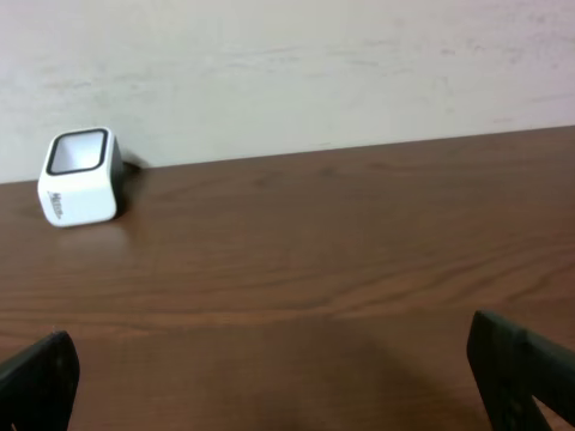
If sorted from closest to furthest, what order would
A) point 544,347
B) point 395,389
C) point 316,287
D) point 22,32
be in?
point 544,347 < point 395,389 < point 316,287 < point 22,32

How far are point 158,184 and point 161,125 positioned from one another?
0.307 feet

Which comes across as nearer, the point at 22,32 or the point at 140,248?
the point at 140,248

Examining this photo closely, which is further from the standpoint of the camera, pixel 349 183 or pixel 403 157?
pixel 403 157

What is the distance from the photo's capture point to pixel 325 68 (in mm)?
549

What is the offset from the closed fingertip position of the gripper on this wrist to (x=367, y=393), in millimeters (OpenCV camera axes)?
(61, 86, 173)

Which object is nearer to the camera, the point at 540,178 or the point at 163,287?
the point at 163,287

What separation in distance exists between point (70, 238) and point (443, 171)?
0.486 metres

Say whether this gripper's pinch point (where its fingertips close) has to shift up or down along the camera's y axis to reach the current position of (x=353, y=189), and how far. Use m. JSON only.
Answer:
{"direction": "up", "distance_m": 0.068}

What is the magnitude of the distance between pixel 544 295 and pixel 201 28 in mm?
484

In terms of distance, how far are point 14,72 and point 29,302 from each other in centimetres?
35.1

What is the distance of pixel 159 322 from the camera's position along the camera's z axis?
1.076 ft

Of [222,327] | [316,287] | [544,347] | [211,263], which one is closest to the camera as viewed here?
[544,347]

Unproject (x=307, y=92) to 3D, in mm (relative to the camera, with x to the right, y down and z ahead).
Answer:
(28, -178, 564)

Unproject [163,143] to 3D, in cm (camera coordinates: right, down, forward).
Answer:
(-19.2, -11.2, 58.7)

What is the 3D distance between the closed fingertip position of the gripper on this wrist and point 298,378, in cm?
20.1

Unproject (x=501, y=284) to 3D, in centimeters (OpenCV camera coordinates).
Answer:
(18.5, 6.0, 35.1)

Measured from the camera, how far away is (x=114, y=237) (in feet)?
1.449

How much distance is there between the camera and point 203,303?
34.6cm

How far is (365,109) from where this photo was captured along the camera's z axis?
58.6 cm

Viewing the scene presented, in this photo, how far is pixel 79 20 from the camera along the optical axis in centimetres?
48.6

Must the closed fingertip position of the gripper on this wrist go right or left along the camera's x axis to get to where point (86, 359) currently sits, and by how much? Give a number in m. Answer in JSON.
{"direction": "left", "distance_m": 0.153}

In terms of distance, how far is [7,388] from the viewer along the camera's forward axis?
0.068m

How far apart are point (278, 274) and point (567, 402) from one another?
313 mm

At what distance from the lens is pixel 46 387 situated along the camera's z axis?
3.13 inches

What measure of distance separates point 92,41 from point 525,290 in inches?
22.54

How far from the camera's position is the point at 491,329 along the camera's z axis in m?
0.089
